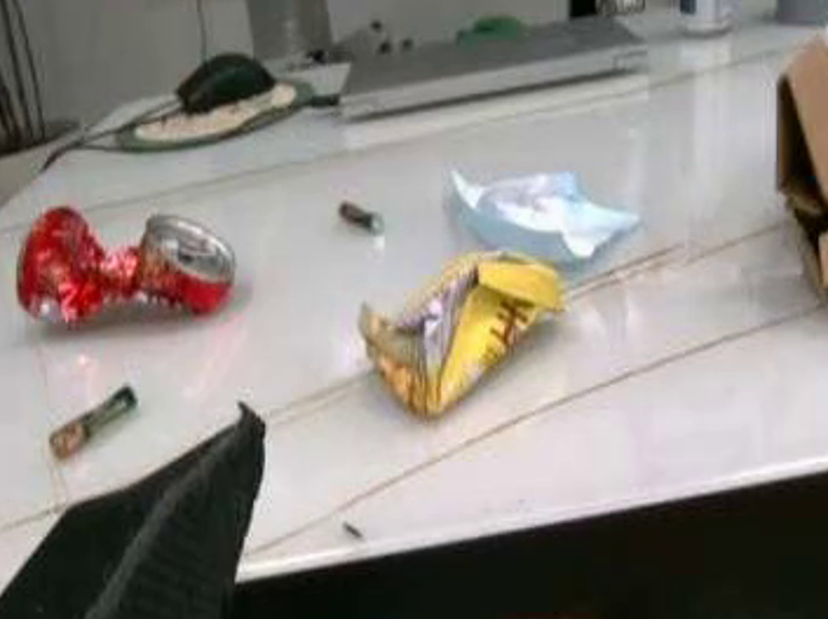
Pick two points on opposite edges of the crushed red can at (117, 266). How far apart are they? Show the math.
True size ≈ 12.3 cm
Edge pixels: (19, 266), (233, 266)
Apparent size = 233 - 19 = 214 px
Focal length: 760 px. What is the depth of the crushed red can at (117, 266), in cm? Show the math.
Distance = focal length * true size / apparent size = 760 * 12.3 / 214 = 43.7 cm
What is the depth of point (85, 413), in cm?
36.9
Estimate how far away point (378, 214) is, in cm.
52.1
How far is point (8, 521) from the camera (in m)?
0.33
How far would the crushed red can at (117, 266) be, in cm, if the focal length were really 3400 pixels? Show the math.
Distance = focal length * true size / apparent size = 3400 * 12.3 / 214 = 195.4 cm
